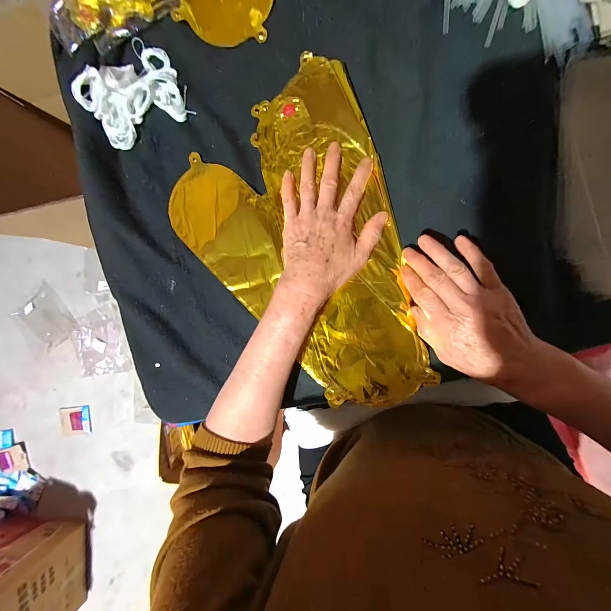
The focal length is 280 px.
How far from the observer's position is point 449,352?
0.937 ft

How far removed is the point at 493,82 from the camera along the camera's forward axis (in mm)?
308

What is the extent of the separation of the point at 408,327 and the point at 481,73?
0.963ft

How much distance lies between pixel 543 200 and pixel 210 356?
426mm

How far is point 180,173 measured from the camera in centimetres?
37.2

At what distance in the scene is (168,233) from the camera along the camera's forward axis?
374 mm

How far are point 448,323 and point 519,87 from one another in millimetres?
271

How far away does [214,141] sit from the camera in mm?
362

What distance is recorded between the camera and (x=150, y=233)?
0.38 metres

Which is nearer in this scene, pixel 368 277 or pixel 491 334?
pixel 491 334

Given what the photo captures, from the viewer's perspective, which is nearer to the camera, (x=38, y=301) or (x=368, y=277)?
(x=368, y=277)

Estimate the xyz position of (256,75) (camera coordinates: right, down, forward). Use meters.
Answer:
(-0.061, -0.287, 0.350)

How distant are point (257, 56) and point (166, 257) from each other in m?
0.28

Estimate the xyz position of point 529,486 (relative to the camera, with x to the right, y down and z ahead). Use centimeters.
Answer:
(15.5, 12.6, 19.5)

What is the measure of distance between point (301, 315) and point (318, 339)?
62 millimetres

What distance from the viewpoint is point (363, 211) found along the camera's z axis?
339mm

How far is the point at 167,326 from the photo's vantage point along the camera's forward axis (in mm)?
379

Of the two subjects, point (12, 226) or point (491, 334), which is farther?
point (12, 226)

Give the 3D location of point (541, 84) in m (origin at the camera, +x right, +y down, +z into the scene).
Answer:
(0.249, -0.232, 0.295)

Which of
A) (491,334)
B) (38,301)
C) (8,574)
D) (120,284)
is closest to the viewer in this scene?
(491,334)

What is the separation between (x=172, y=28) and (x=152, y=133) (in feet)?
0.43

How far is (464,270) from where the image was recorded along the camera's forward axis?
279 mm

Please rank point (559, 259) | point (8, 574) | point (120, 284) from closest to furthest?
1. point (559, 259)
2. point (120, 284)
3. point (8, 574)
